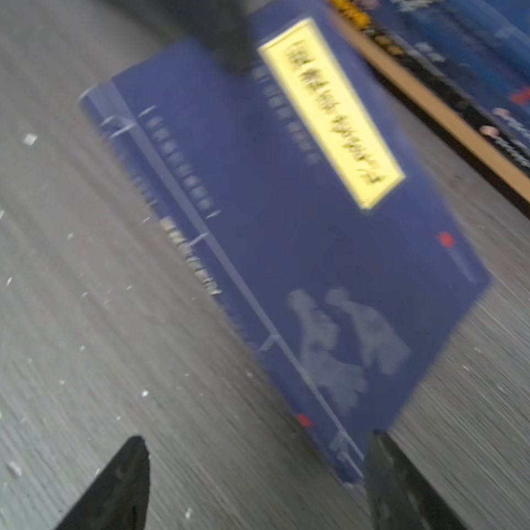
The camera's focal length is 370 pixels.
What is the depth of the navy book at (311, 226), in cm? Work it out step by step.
Physical span ≈ 17.8 cm
Endpoints: (199, 44), (412, 391)
Apparent span = √((412 - 199)² + (391 - 44)²) = 407 px
Depth = focal length × physical span / apparent span = 370 × 17.8 / 407 = 16.2 cm
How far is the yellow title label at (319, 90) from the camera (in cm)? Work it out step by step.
Physical span ≈ 9.1 cm
Endpoints: (283, 32), (386, 194)
Apparent span = √((386 - 283)² + (194 - 32)²) = 192 px
Depth = focal length × physical span / apparent span = 370 × 9.1 / 192 = 17.5 cm
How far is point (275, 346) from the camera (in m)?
0.153
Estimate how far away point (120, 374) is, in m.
0.174
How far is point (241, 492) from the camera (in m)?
0.163
